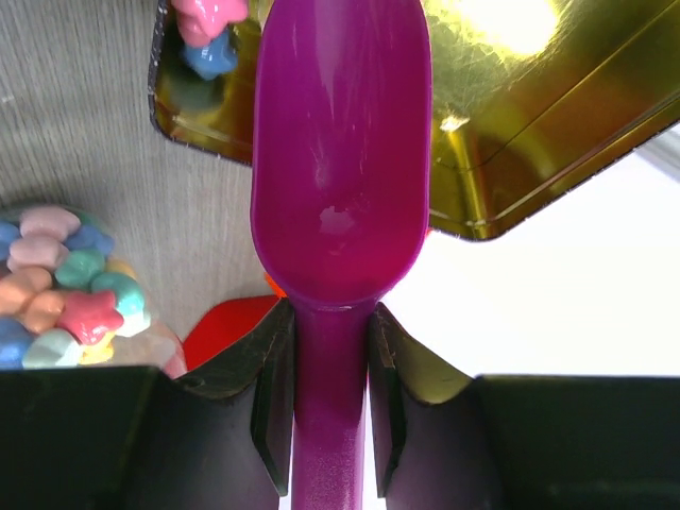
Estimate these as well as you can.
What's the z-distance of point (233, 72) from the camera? 16.4cm.
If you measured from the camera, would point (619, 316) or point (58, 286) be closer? Point (58, 286).
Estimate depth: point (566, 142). 18.7cm.
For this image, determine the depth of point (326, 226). 11.9cm.
